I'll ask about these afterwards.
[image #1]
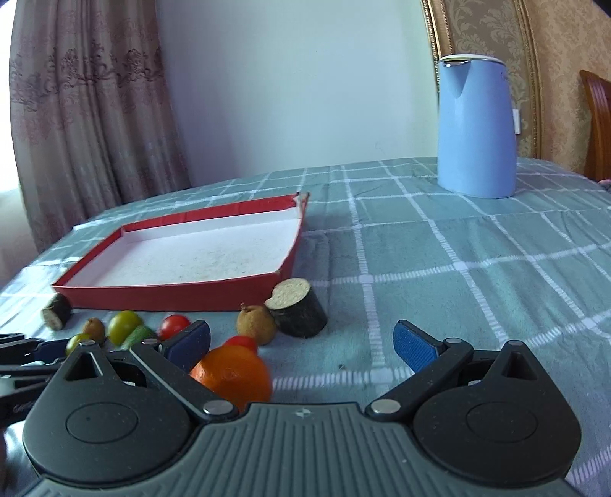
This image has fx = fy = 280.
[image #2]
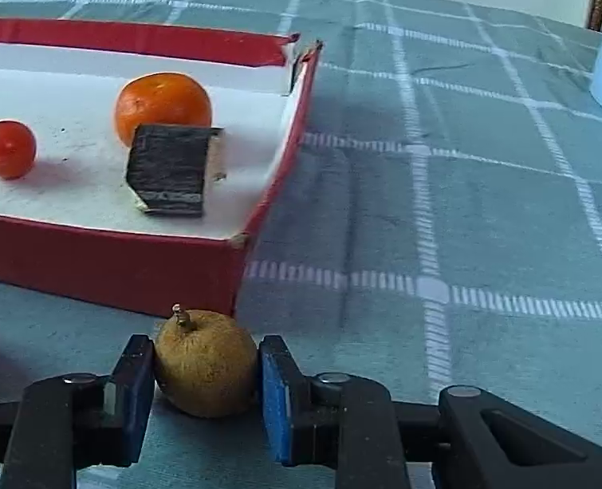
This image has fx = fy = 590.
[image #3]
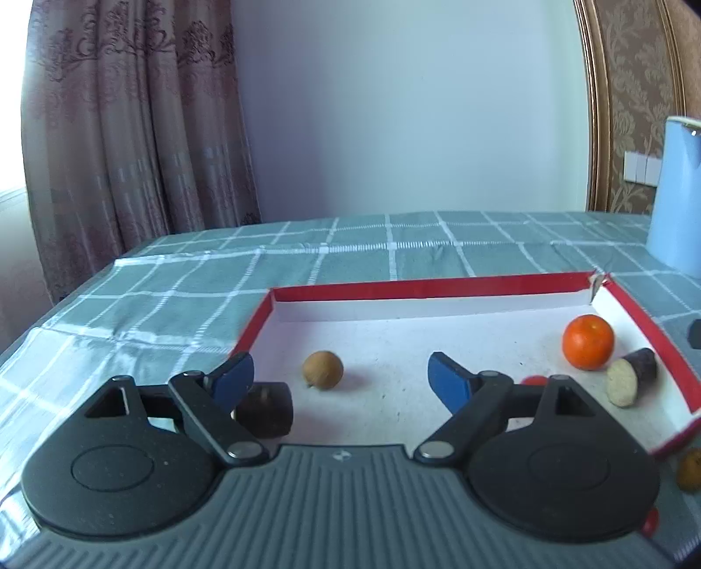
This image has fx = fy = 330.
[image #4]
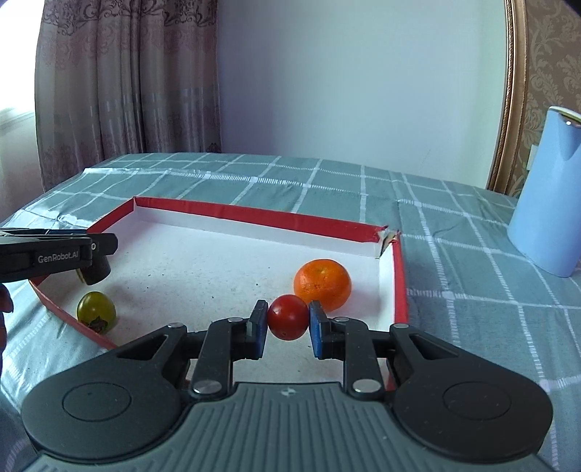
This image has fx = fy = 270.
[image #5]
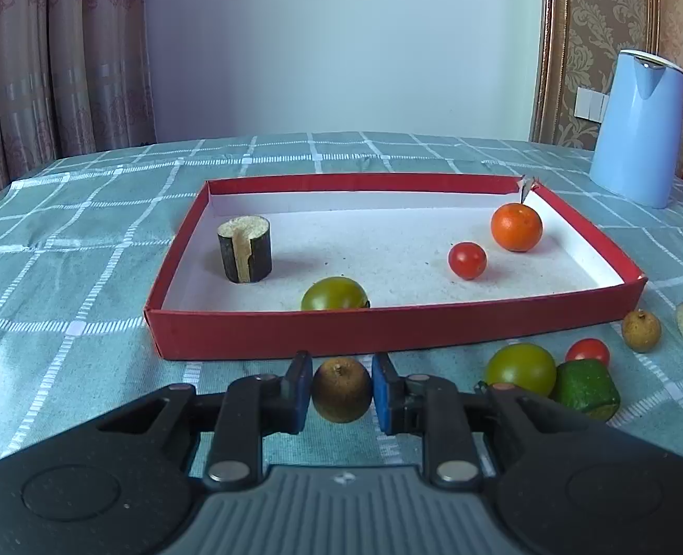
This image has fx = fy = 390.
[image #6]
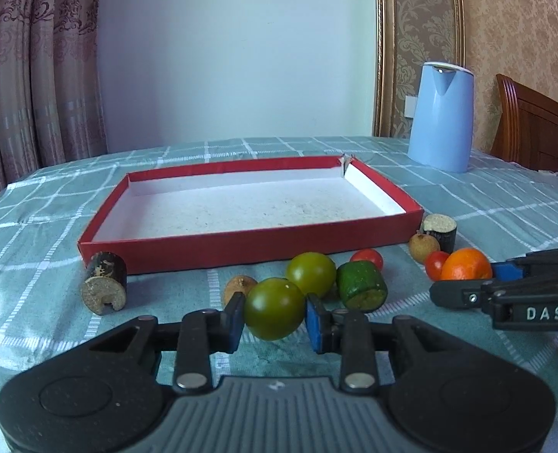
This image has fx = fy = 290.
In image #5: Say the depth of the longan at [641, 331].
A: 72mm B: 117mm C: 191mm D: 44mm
C
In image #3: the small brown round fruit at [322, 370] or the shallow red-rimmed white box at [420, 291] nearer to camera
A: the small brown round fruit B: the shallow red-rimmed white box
A
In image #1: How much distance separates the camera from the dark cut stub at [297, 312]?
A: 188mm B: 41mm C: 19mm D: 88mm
A
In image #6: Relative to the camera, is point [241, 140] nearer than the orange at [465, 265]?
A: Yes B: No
B
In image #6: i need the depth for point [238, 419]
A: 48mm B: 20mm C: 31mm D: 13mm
A
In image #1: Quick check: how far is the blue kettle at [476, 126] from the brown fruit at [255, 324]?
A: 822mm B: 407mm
B
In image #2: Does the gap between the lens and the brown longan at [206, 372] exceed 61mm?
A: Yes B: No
A
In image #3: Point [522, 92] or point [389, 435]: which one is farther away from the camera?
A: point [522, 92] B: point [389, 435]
A
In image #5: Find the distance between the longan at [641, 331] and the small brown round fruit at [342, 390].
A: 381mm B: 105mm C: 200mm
C
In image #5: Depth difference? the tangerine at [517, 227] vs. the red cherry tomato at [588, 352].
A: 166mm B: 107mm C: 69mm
B
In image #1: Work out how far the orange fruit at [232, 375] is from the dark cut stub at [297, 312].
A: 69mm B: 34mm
A
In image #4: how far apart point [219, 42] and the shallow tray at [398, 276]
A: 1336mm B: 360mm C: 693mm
A
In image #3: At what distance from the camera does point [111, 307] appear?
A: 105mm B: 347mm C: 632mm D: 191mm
B
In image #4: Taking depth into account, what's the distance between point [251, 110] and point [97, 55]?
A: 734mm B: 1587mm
A
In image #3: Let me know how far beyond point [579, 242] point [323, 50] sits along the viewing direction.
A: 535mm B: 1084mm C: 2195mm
A
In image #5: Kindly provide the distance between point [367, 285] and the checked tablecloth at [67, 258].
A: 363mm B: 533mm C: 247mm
C
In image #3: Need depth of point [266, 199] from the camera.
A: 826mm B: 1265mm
B
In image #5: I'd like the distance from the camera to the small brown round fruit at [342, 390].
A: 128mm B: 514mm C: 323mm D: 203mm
A
